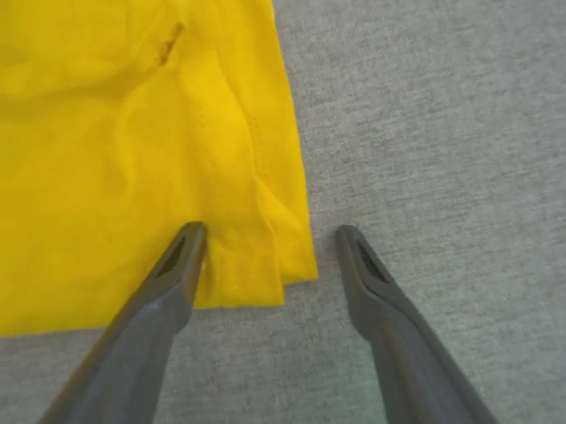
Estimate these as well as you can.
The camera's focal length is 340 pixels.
- Distance, the garment at [22, 196] to the surface at [441, 325]? I need it in mm.
- About 133 mm.
- Camera-to-surface at [132, 187] range? I need it in mm.
- About 102 mm.
- Checking: how far is the garment at [22, 196] from my camera right now? I need it in mm.
- About 103 mm.
- Depth estimate for the surface at [173, 391], please. I need it in mm.
- About 98 mm.
- If I'm looking through this camera, how far away is the surface at [502, 180]? I need it in mm.
- About 100 mm.
- Say the depth of the surface at [441, 325]. I need it in mm.
- About 98 mm.
